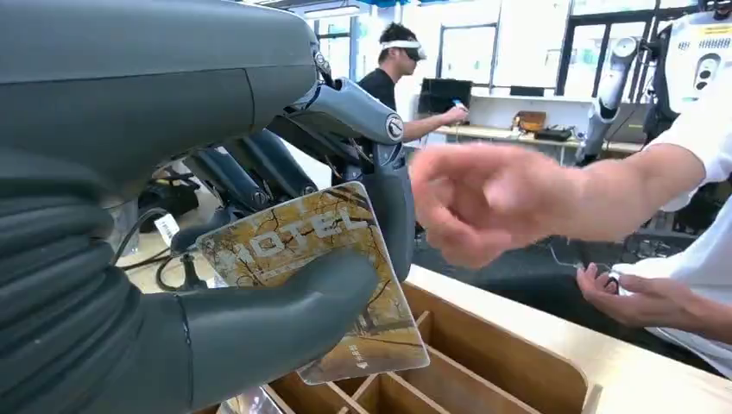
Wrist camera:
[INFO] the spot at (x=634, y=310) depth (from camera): 524 mm.
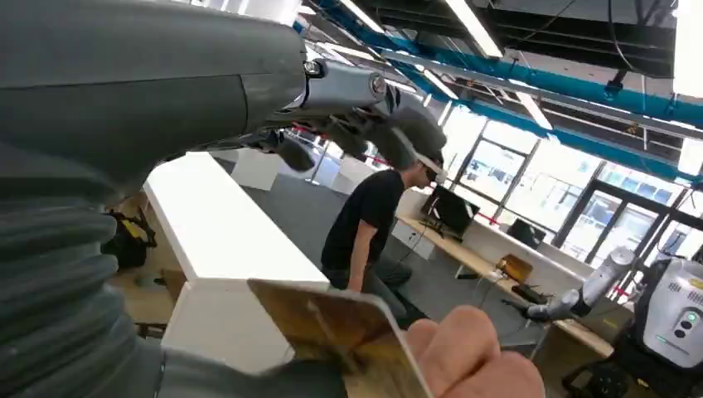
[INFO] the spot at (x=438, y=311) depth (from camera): 2801 mm.
